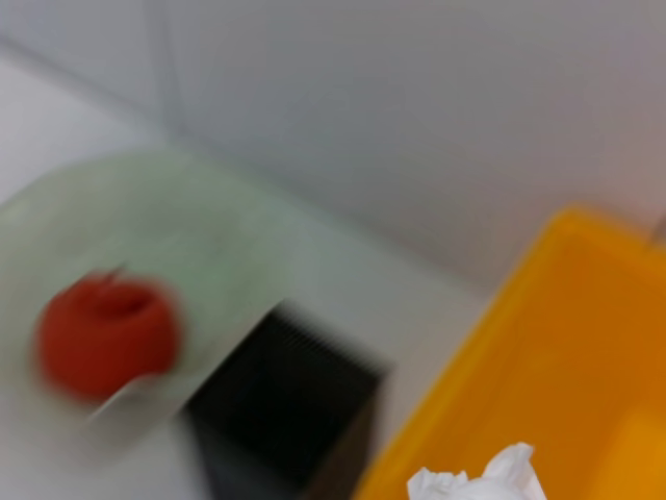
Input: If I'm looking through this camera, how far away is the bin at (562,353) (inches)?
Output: 16 inches
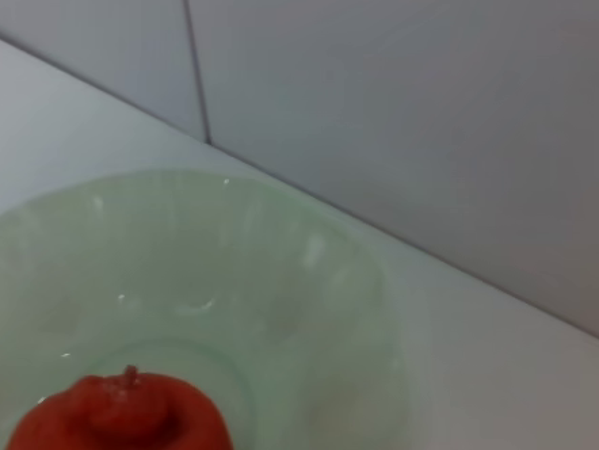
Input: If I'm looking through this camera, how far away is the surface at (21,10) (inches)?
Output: 21 inches
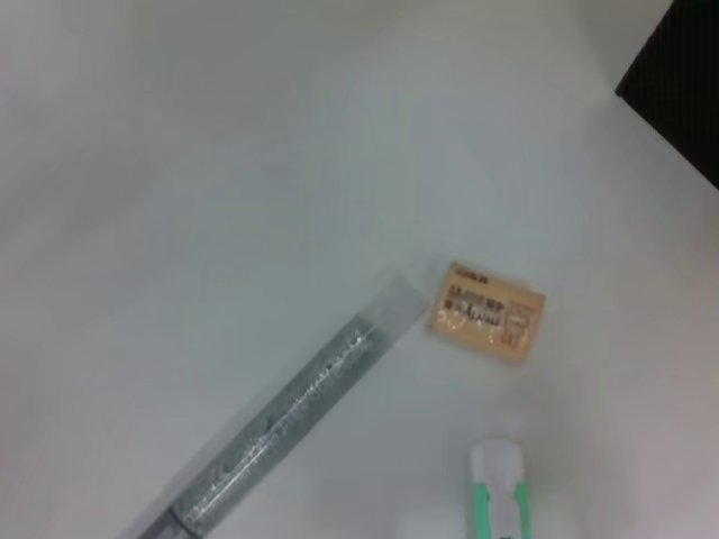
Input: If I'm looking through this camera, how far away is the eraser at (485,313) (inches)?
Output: 8 inches
